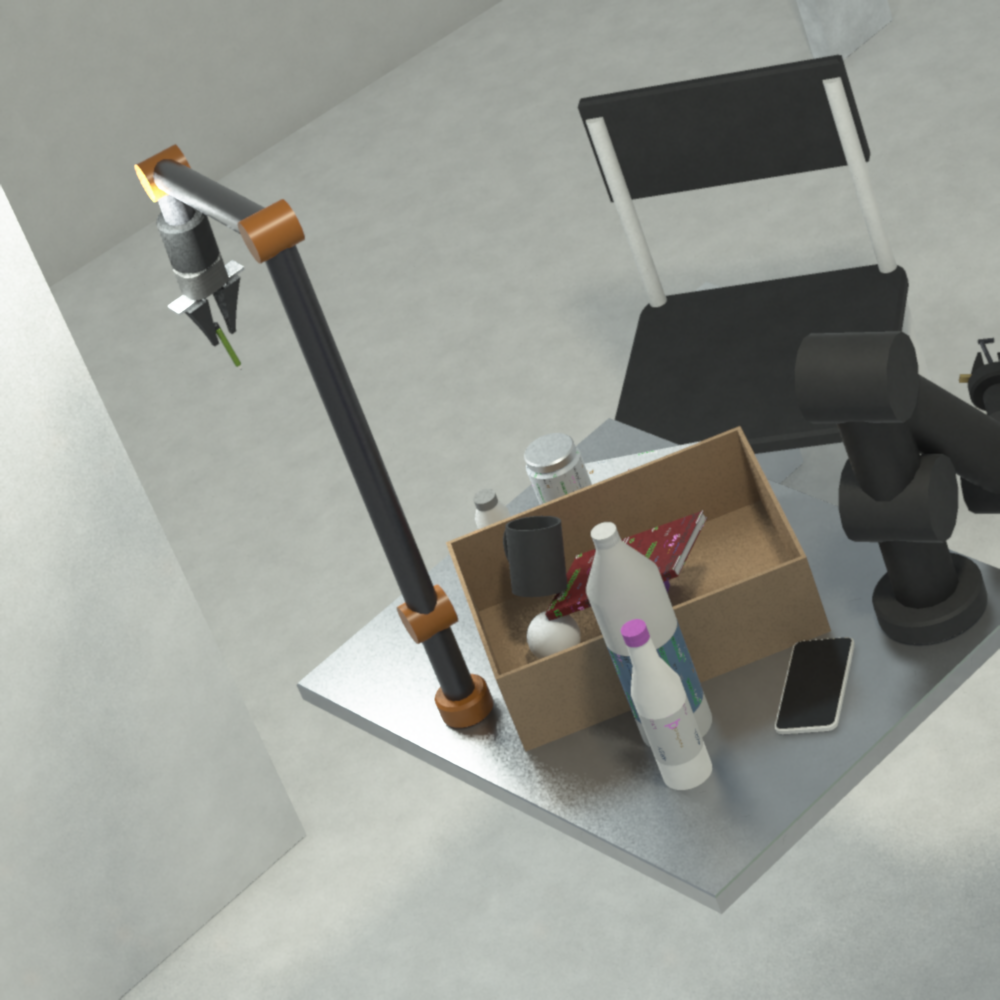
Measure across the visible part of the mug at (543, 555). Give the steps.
Physical span ≈ 6.9 cm
Edge pixels: (507, 559), (563, 553)
Span in pixels = √((563 − 507)² + (559 − 553)²) = 56 px
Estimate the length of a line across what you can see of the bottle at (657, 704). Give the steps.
Physical span ≈ 5.8 cm
Edge pixels: (638, 712), (685, 695)
Span in pixels = √((685 − 638)² + (712 − 695)²) = 50 px
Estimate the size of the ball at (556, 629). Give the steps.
Physical span ≈ 6.6 cm
Edge pixels: (527, 641), (576, 622)
Span in pixels = √((576 − 527)² + (641 − 622)²) = 53 px
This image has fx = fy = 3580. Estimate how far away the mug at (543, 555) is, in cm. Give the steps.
Depth = focal length × physical span ÷ span in pixels = 3580 × 6.9 ÷ 56 = 441.1 cm
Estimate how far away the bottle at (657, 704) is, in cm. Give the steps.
Depth = focal length × physical span ÷ span in pixels = 3580 × 5.8 ÷ 50 = 415.3 cm
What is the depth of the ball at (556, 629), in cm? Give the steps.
Depth = focal length × physical span ÷ span in pixels = 3580 × 6.6 ÷ 53 = 445.8 cm
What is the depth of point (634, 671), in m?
4.12
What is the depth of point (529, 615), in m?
4.55
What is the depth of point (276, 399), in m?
6.73
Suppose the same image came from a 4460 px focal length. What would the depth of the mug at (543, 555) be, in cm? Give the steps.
Depth = focal length × physical span ÷ span in pixels = 4460 × 6.9 ÷ 56 = 549.5 cm
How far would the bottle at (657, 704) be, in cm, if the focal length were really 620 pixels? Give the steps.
Depth = focal length × physical span ÷ span in pixels = 620 × 5.8 ÷ 50 = 71.9 cm
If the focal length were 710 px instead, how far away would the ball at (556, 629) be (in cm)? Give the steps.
Depth = focal length × physical span ÷ span in pixels = 710 × 6.6 ÷ 53 = 88.4 cm
